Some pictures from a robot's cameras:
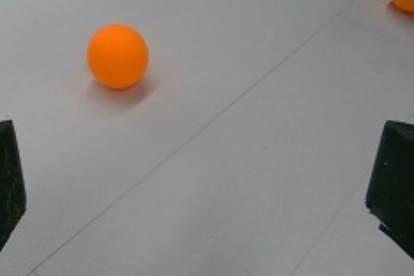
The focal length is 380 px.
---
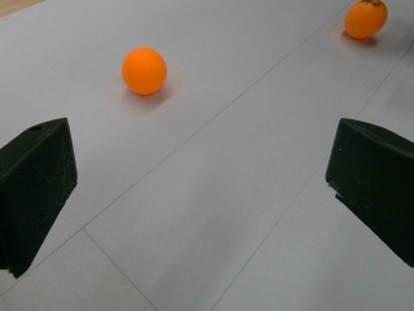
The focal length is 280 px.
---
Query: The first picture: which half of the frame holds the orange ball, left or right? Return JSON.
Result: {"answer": "left"}
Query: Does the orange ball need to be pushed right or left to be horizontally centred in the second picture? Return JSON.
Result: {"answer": "right"}
